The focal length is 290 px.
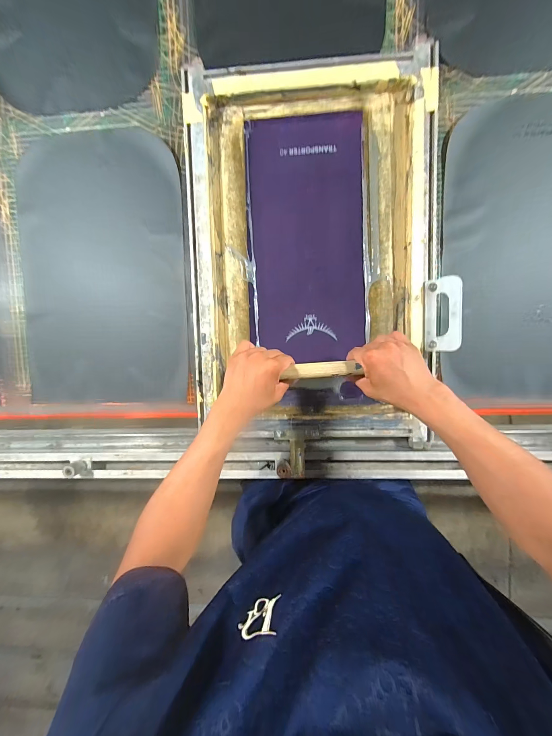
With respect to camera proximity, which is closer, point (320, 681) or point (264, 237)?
point (320, 681)

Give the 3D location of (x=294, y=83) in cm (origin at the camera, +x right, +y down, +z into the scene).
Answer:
(3.1, -48.2, 48.4)

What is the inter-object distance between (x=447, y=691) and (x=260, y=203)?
611mm

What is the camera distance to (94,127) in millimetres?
538

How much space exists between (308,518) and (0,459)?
608mm

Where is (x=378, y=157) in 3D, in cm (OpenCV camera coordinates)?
(17.8, -36.6, 49.7)

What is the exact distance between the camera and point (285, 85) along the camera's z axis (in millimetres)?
486

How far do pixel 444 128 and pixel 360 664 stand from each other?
0.709 meters

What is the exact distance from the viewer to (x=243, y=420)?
0.382m

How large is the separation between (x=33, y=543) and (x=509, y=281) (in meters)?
2.210

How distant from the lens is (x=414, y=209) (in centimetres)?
48.2

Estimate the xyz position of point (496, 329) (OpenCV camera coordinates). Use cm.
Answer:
(40.9, -7.2, 52.9)

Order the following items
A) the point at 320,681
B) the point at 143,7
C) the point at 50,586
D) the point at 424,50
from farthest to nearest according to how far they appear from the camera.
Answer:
1. the point at 50,586
2. the point at 143,7
3. the point at 424,50
4. the point at 320,681

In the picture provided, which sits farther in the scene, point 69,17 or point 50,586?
point 50,586

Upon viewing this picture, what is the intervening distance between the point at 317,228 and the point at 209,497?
18.63 inches

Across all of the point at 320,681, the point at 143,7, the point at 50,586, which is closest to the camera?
the point at 320,681

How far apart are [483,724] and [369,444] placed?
408mm

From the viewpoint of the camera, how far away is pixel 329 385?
53.5 cm

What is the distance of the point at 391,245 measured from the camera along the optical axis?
51.0 centimetres

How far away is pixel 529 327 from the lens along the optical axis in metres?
0.527

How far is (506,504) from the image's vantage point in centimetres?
30.4

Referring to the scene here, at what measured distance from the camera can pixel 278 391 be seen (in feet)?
1.384

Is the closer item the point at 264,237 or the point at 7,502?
the point at 264,237
